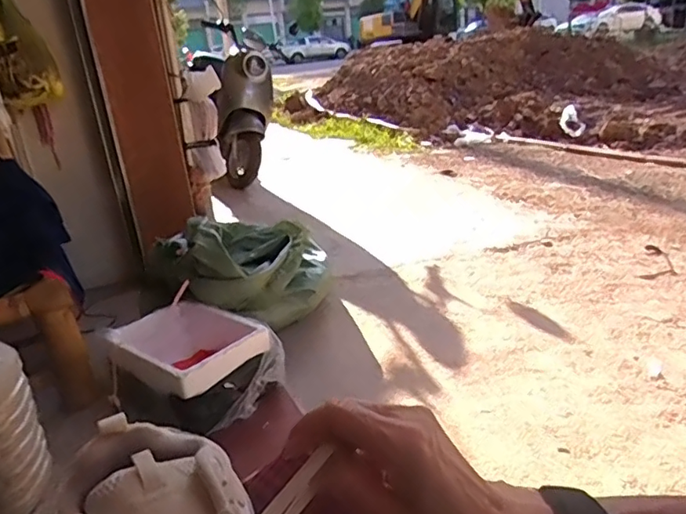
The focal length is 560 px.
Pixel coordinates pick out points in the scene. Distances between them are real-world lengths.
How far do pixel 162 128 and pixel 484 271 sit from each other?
4.247 feet

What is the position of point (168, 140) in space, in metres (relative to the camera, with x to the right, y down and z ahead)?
(-0.623, -0.414, 2.011)

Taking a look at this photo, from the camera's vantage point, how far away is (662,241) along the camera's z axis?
237.9 centimetres

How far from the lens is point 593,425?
1.273 m

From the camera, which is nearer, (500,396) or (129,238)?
(500,396)

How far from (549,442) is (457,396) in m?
0.245

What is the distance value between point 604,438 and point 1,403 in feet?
3.956

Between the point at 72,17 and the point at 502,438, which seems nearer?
the point at 502,438

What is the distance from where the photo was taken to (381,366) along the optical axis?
152.8 cm

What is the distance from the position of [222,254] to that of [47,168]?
0.820 meters

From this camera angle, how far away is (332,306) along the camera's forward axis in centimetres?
183.2

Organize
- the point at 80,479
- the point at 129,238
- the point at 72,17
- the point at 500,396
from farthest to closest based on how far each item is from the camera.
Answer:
the point at 129,238, the point at 72,17, the point at 500,396, the point at 80,479

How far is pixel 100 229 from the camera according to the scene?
1952mm

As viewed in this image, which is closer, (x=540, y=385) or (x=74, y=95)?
(x=540, y=385)

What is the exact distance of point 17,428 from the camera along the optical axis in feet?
3.336

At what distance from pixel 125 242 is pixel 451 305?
1144mm

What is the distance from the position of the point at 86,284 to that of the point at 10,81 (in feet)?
2.287

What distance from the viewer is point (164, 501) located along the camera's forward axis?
31.7 cm

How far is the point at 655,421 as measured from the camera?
1.295m

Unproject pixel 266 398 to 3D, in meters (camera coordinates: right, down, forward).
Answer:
(-0.179, 0.334, 1.331)

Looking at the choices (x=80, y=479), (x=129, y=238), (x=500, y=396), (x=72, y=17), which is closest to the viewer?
(x=80, y=479)

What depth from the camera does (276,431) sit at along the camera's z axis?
123.9 cm

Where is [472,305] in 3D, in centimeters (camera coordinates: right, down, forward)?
(42.8, 16.0, 186.8)
